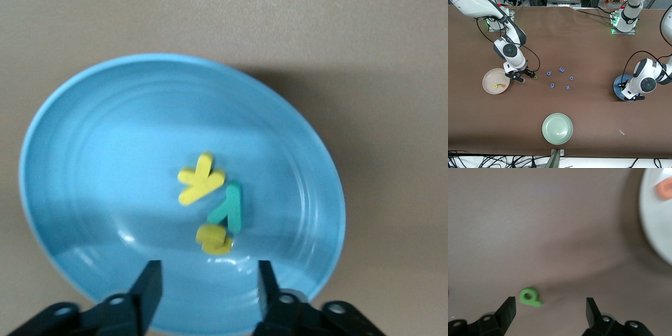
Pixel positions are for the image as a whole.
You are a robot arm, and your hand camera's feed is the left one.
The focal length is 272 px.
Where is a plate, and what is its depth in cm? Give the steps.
Pixel: (84, 153)
Endpoints: (32, 121), (335, 267)
Size in the image = √((335 - 32)² + (267 - 121)²) = 336 px
Real size ≈ 18.9 cm
Distance = focal length × real size / size in the image = 272 × 18.9 / 336 = 15.3 cm
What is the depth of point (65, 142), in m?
0.160
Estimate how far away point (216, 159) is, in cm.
16.3
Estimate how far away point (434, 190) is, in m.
0.164
